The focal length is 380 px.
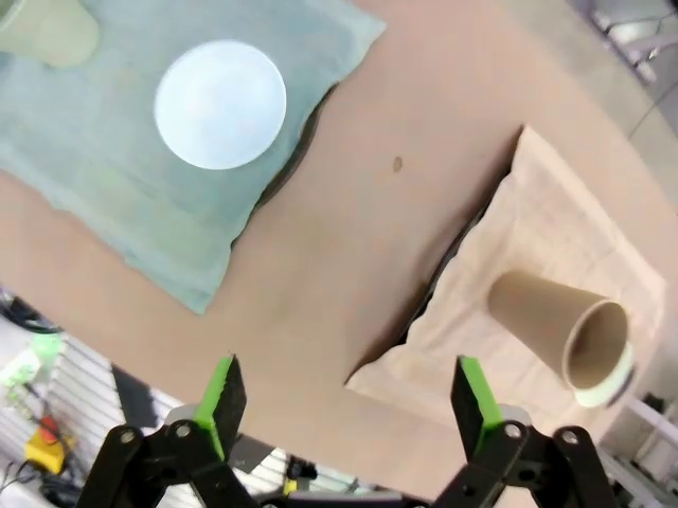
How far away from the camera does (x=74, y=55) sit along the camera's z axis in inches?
11.25

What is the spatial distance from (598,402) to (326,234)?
51.7 cm

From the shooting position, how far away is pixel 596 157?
0.423 m

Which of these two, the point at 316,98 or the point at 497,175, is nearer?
the point at 316,98

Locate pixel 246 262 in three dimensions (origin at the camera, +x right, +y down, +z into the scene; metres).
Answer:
(-0.100, 0.001, 0.387)

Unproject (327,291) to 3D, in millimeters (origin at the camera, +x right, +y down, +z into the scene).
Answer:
(-17, 31, 406)

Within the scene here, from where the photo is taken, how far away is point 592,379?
0.291m

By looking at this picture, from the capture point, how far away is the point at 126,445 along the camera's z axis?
81mm

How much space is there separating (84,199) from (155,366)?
0.203 metres

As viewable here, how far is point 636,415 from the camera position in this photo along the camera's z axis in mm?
1780

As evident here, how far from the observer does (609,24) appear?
3.900 ft

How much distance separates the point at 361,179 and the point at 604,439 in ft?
7.773

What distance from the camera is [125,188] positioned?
13.57 inches

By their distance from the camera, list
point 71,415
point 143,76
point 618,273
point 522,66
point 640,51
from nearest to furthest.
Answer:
1. point 143,76
2. point 522,66
3. point 618,273
4. point 71,415
5. point 640,51

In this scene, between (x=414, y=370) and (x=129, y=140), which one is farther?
(x=414, y=370)

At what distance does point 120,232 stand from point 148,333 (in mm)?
116

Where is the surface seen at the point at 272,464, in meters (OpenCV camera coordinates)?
(-0.125, 0.353, 0.602)

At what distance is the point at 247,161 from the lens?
1.144ft

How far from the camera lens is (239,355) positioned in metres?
0.406

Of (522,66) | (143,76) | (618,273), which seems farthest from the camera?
(618,273)

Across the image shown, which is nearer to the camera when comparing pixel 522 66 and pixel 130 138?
pixel 130 138

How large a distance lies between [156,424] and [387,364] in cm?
41.9

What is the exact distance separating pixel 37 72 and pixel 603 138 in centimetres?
71.1
